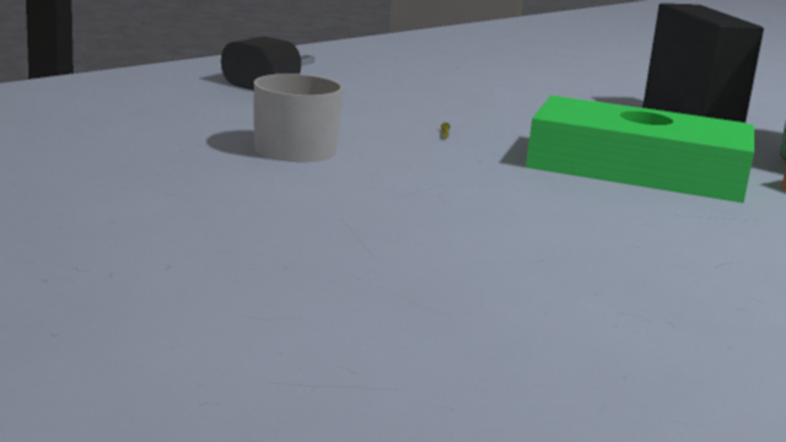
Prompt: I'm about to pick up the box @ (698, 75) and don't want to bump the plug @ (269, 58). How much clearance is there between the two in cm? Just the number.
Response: 19.5

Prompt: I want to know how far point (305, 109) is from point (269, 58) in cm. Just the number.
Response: 12.6

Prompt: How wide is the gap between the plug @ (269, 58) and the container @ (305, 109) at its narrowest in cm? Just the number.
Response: 8.3

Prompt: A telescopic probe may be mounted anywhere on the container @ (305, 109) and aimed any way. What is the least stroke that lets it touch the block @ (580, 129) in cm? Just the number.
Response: 8.9

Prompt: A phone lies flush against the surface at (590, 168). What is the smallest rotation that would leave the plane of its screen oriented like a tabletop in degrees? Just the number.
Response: 90

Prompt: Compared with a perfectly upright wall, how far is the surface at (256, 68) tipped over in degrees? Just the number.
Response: 0

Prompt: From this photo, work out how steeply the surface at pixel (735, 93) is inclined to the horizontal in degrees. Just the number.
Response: 90

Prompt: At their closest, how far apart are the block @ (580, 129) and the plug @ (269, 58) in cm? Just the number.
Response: 15.3

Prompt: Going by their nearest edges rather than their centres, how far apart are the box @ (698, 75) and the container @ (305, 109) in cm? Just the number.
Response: 20.0

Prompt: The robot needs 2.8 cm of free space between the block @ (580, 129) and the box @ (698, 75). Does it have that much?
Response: yes

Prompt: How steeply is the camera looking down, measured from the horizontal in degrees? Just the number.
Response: 20

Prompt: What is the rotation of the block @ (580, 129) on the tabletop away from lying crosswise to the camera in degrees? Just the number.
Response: 17

